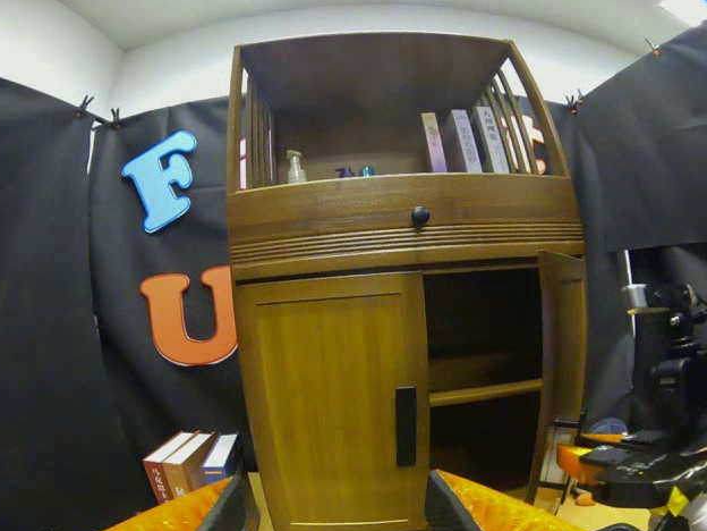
delta depth the spot at pixel (172, 166) vs the spot at pixel (335, 345)?
about 47.2 centimeters
delta depth the spot at pixel (189, 333) vs the spot at pixel (369, 473)?
about 43.5 centimeters
Checking: how far is the spot at pixel (525, 356) from my camera right now?
about 72.5 centimeters
How much distance separates the camera from the spot at pixel (137, 355)?
about 88.5 centimeters
how far the spot at pixel (189, 333) from the spot at pixel (137, 355)
about 18.9 centimeters
Work out how far the spot at pixel (81, 515) is from the camera's viewpoint.
about 53.7 centimeters
